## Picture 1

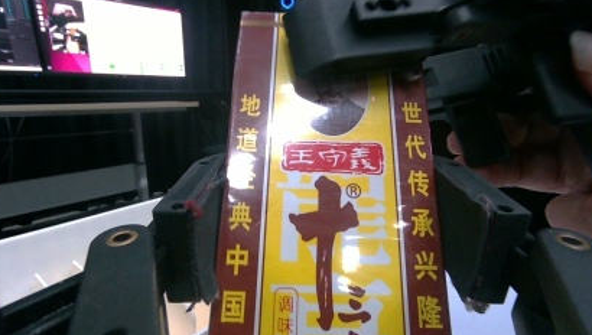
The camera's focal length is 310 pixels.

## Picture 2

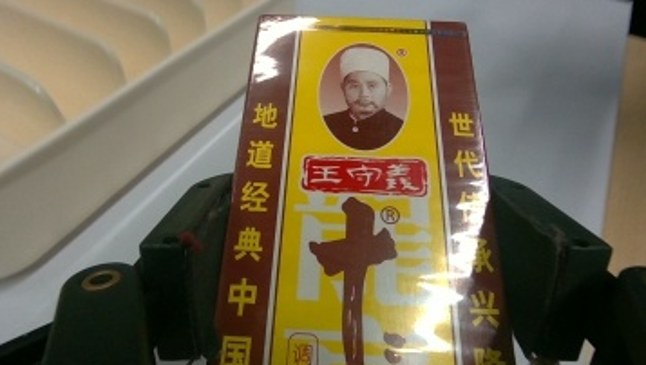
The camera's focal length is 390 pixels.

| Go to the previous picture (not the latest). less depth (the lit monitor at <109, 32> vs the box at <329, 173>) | box |
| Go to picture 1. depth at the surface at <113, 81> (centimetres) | 161.3 |
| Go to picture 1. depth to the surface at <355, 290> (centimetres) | 7.4 |
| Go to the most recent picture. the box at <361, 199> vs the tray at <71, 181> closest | box |
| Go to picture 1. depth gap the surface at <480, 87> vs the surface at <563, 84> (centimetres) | 3.7 |
